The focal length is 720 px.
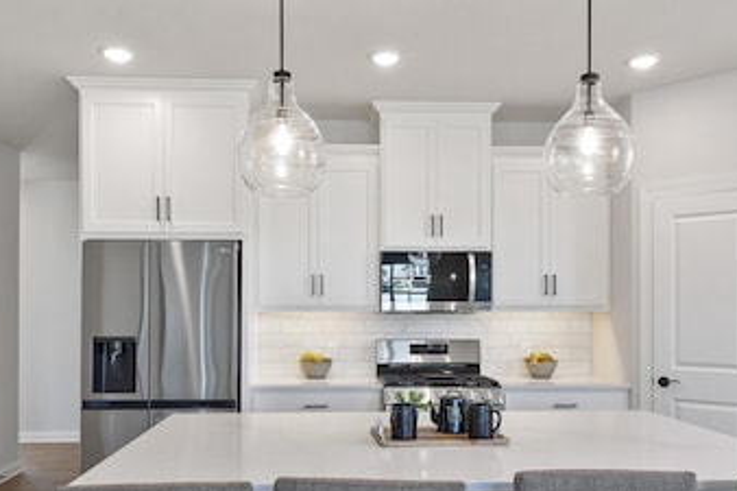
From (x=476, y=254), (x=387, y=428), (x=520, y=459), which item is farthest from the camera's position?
(x=476, y=254)

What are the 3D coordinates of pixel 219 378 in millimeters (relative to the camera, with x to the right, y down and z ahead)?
(-822, 736, 3866)

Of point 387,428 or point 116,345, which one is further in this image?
point 116,345

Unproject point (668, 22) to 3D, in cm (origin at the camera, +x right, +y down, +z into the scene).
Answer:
(133, -98, 338)

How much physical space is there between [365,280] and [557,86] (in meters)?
1.59

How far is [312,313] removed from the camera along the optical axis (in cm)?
470

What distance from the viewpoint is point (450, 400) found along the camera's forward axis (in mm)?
2318

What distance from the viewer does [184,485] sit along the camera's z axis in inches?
55.5

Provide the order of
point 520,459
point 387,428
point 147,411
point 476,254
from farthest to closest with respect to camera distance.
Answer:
point 476,254 > point 147,411 > point 387,428 > point 520,459

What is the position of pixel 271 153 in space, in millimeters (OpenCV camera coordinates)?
(-324, -295, 2420)

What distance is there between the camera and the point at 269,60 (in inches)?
150

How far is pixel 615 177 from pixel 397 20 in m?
1.35

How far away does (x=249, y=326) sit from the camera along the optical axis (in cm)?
405

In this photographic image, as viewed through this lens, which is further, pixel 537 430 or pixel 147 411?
pixel 147 411

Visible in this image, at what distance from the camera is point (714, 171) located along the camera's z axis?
4011mm

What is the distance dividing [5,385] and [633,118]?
15.8 feet

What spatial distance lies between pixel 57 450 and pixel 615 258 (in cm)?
521

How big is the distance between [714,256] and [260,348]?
276cm

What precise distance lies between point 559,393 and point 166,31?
2.91m

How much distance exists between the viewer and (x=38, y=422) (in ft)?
22.6

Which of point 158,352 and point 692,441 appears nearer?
point 692,441

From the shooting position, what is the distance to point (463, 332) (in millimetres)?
4784

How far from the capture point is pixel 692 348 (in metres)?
4.00
